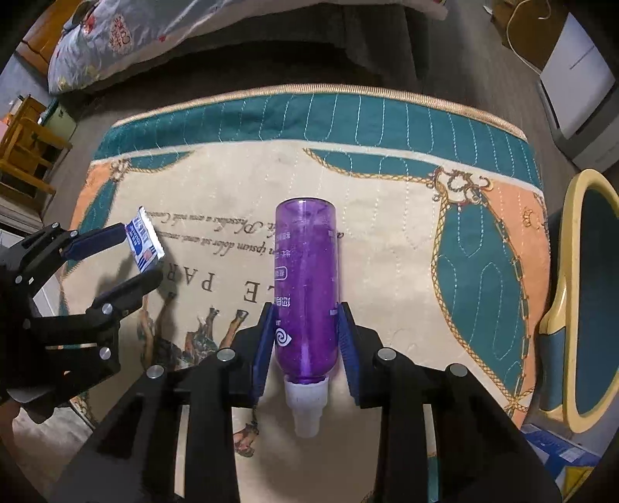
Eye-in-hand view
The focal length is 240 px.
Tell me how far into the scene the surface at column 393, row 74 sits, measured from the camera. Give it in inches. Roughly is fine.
12 inches
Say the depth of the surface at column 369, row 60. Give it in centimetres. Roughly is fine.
28 centimetres
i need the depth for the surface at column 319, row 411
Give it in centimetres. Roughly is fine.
10 centimetres
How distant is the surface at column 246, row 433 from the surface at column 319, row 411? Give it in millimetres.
66 millimetres
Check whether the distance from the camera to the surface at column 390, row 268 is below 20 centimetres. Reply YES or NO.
YES
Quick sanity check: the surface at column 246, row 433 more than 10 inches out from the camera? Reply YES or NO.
NO
